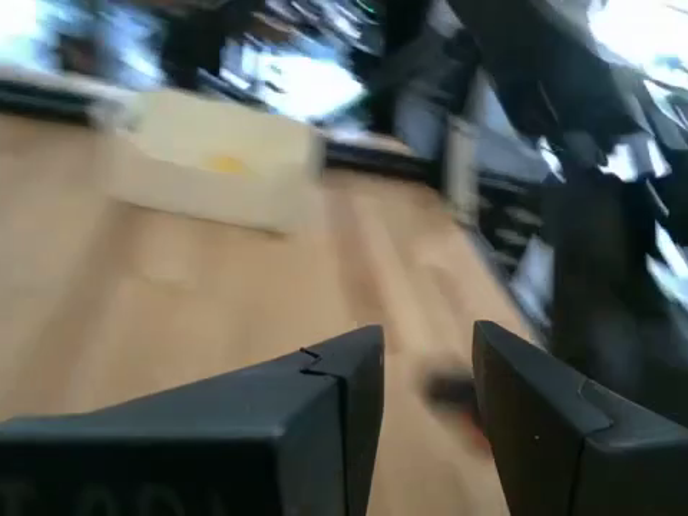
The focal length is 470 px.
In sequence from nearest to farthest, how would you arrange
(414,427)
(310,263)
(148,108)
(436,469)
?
(436,469) → (414,427) → (310,263) → (148,108)

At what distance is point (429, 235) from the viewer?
1.855 ft

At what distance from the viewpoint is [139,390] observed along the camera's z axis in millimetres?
297

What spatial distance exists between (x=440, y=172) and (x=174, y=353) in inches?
19.11

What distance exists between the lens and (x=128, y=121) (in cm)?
49.1

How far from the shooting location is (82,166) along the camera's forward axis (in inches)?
20.20

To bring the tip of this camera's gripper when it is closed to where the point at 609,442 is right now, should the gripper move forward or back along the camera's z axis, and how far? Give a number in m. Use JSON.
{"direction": "back", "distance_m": 0.056}

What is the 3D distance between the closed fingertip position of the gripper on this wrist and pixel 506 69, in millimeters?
209

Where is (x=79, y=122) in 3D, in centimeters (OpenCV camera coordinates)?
(-32.1, -16.5, 59.4)

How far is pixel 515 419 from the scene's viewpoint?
76mm

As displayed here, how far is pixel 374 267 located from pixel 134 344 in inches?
9.27

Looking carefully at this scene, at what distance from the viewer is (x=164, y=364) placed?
31.8 centimetres

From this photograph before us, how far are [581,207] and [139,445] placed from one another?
248 mm

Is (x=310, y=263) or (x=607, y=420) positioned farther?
(x=310, y=263)

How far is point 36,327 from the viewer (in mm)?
322

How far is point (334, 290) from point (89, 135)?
0.37 metres

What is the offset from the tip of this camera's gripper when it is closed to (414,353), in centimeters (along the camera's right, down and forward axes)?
(4.0, 5.9, 27.3)

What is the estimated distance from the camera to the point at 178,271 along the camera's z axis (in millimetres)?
403

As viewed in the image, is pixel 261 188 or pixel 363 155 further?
pixel 363 155

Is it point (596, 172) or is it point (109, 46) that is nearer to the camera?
point (596, 172)

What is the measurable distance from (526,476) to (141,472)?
6.1 centimetres

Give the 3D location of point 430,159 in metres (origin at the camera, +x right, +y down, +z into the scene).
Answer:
(0.133, -0.149, 0.699)

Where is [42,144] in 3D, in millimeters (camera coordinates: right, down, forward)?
(-328, -125, 535)

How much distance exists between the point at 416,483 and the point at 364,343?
0.747ft

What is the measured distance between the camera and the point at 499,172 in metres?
0.76

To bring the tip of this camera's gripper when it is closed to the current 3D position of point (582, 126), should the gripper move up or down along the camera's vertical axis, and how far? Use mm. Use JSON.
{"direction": "up", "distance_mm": 87}

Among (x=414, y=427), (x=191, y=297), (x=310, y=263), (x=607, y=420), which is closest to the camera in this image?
(x=607, y=420)
